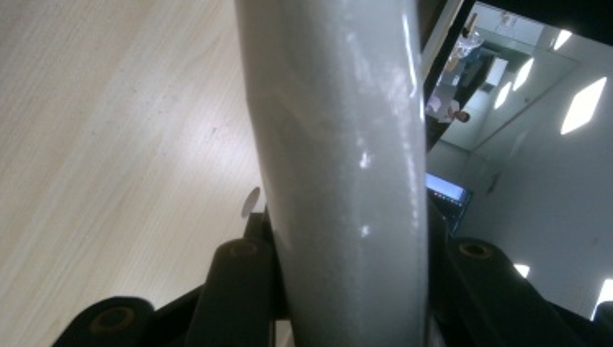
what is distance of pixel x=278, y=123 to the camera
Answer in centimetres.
approximately 6.4 centimetres

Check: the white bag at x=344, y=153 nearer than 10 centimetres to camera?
yes

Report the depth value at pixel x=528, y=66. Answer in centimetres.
approximately 314.2 centimetres

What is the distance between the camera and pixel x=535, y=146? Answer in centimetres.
approximately 318.3 centimetres

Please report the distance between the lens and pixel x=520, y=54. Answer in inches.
approximately 123.1 inches

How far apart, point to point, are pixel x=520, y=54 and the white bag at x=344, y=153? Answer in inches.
approximately 147.8 inches

